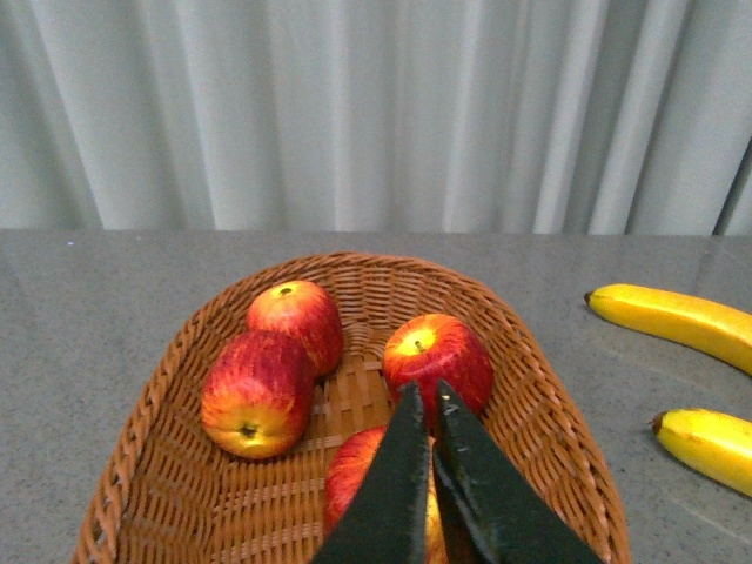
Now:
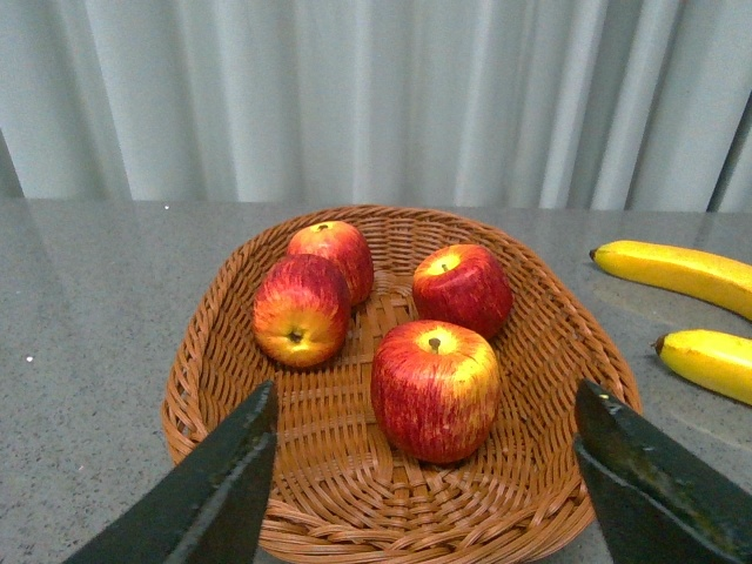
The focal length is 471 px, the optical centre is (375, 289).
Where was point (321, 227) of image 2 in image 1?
[283, 291]
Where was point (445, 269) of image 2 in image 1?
[419, 348]
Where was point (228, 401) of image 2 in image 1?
[164, 521]
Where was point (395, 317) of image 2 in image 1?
[367, 386]
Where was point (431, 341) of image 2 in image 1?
hidden
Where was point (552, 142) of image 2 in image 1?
[547, 166]
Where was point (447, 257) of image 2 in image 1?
[421, 332]
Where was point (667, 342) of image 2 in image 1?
[666, 423]
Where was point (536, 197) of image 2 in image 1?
[530, 221]
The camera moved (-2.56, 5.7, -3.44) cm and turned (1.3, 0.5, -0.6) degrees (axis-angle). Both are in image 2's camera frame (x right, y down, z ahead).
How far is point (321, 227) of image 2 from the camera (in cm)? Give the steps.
In image 1: (283, 291)
Lens distortion: small
With the camera's turn undone = (283, 291) rotated by (-1.3, -0.5, 0.6) degrees = (279, 301)
Shift in y = 301 - 227 = 74 px
Pixels from centre = 301 - 289 = 12 px
Depth = (focal length * move down - pixels from centre * move ahead) / shift = (471 * 5.7 - 12 * (-3.44)) / 74 = (2684.7 - (-41.28)) / 74 = 2725.98 / 74 = 36.8 cm
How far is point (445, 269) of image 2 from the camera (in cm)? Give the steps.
In image 1: (419, 348)
Lens distortion: small
With the camera's turn undone = (419, 348) rotated by (-1.3, -0.5, 0.6) degrees = (414, 359)
Shift in y = 359 - 269 = 90 px
Pixels from centre = 359 - 289 = 70 px
Depth = (focal length * move down - pixels from centre * move ahead) / shift = (471 * 5.7 - 70 * (-3.44)) / 90 = (2684.7 - (-240.8)) / 90 = 2925.5 / 90 = 32.5 cm
